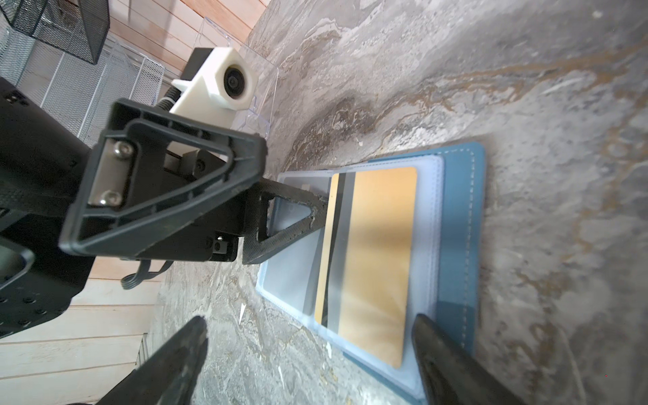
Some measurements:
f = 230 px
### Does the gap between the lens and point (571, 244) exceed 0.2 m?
No

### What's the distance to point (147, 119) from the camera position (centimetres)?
9.9

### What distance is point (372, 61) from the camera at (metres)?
0.166

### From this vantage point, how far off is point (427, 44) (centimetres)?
13.2

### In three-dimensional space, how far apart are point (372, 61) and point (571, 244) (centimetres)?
14.8

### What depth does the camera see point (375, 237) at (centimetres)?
11.4

